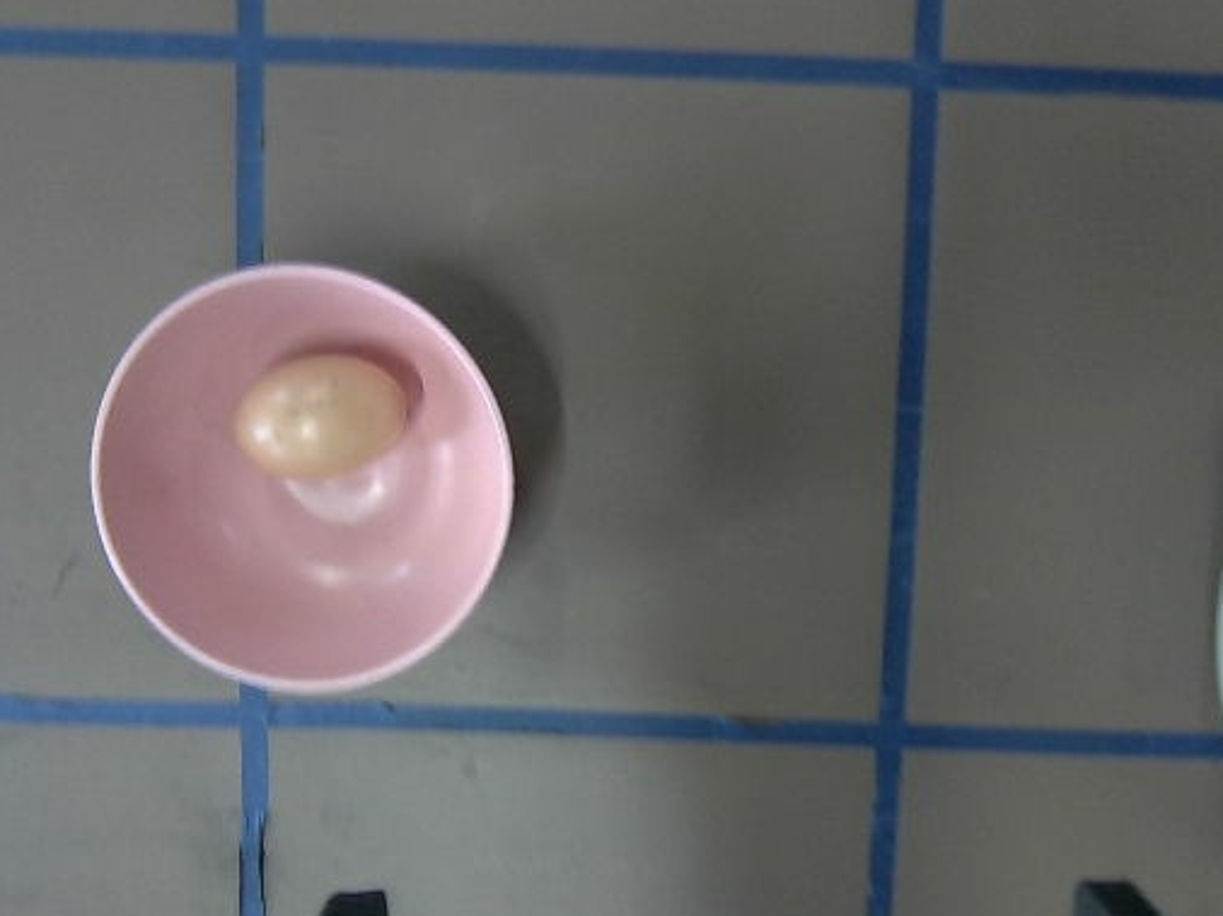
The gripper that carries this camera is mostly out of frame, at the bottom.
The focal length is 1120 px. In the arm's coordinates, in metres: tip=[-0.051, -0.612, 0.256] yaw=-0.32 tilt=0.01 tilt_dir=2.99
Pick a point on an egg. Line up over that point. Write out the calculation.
Egg: pixel (320, 416)
Spot straight below the gripper: (675, 591)
Gap right in the image ~ -0.121 m
Gap up in the image ~ 0.067 m
Image right, in the arm's axes = (cos(yaw), sin(yaw)) = (cos(-0.32), sin(-0.32)) = (0.949, -0.315)
Image up, in the arm's axes = (-sin(yaw), cos(yaw)) = (0.315, 0.949)
Move = gap right * image right + gap up * image up = -0.121 * (0.949, -0.315) + 0.067 * (0.315, 0.949) = (-0.094, 0.102) m
Target = tip + move = (-0.051, -0.612) + (-0.094, 0.102) = (-0.145, -0.510) m
Distance to move = sqrt((-0.094)**2 + 0.102**2) = 0.139 m
Lined up before the move (within 0.02 m)? 0.139 >= 0.02, so no
